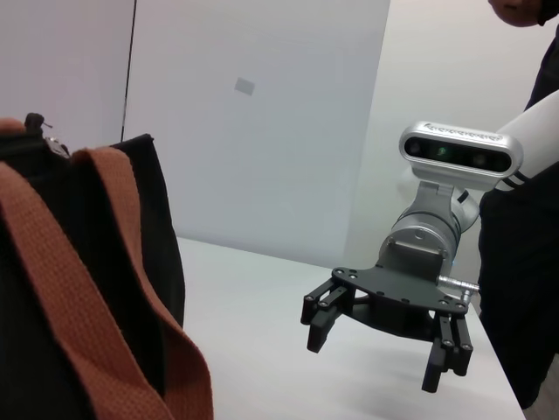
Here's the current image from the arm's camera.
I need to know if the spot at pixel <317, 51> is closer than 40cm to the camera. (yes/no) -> no
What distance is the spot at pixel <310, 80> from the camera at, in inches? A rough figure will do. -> 32in
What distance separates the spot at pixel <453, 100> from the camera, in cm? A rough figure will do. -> 161cm
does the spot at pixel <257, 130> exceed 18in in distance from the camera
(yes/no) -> yes
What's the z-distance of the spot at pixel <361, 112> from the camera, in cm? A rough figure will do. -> 81cm
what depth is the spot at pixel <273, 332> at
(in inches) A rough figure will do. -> 22in
